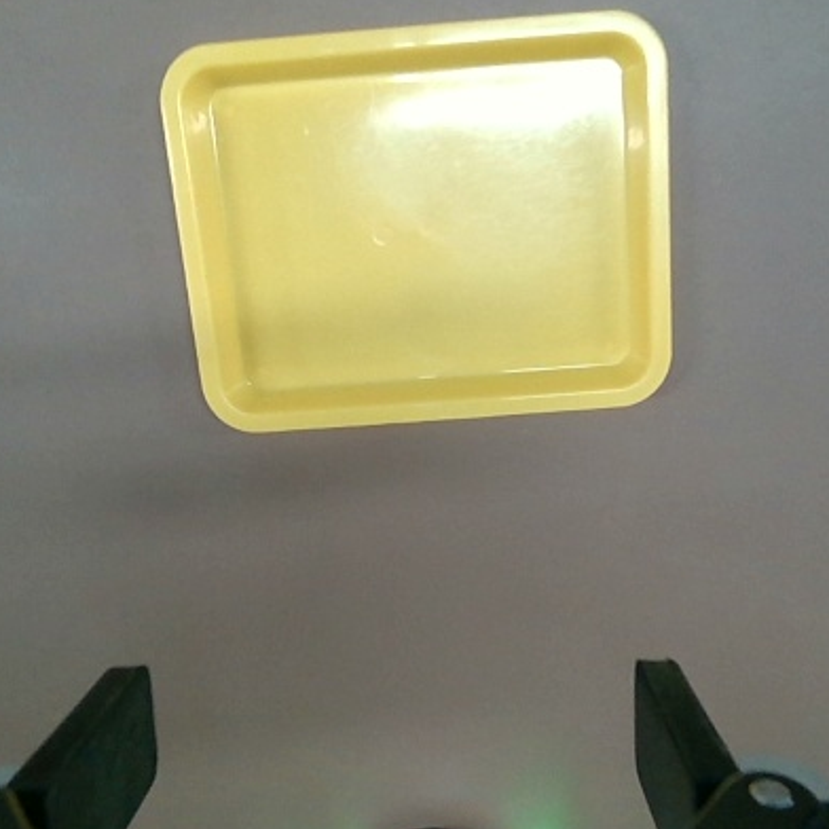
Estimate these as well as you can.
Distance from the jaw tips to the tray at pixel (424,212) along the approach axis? About 0.43m.
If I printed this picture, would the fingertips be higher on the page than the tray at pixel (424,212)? No.
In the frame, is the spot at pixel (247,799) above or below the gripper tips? Below.
